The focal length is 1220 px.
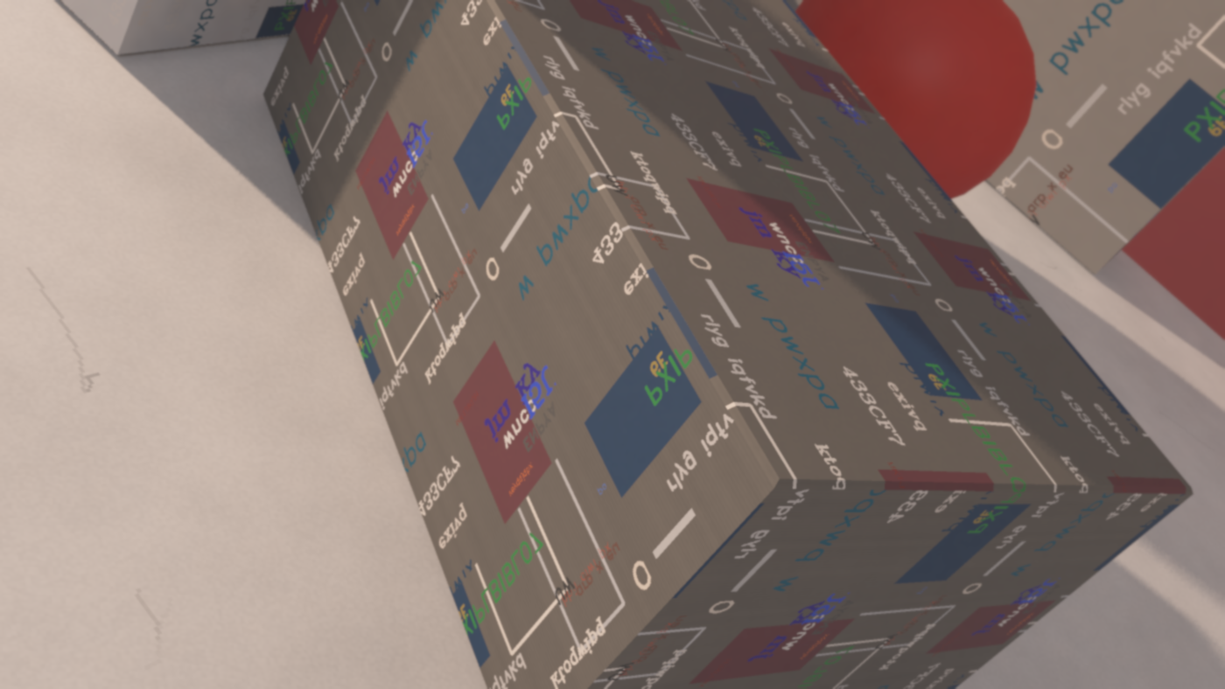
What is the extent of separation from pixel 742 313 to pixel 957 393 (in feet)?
0.13

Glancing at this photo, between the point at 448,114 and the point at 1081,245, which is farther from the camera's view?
the point at 1081,245

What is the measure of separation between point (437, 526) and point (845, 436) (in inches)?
2.82

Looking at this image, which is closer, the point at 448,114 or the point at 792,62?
the point at 448,114

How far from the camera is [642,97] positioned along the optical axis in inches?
7.92

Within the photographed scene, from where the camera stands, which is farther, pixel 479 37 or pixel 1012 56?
pixel 1012 56

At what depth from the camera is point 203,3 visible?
0.25m

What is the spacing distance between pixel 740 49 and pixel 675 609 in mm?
131

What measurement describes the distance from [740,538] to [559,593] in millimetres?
34

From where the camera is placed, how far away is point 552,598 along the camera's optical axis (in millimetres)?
171

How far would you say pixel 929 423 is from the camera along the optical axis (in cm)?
17.2

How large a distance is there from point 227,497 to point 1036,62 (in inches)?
15.72

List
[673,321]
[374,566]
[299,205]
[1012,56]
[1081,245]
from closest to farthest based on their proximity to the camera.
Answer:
[673,321] < [374,566] < [299,205] < [1012,56] < [1081,245]

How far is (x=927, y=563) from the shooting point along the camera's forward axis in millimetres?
180

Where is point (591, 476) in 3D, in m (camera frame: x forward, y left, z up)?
(0.167, 0.003, -0.018)

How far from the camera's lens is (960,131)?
14.31 inches

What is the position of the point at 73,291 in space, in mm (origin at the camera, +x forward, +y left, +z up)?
(195, 86, 8)

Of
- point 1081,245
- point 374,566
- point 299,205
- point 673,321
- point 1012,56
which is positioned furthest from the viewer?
point 1081,245

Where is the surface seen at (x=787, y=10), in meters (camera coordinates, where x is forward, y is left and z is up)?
(0.285, -0.041, 0.078)

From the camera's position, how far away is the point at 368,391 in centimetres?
21.5

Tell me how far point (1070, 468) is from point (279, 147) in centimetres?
16.5

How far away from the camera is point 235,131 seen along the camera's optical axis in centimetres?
24.9

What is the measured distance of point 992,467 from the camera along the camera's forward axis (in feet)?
0.57
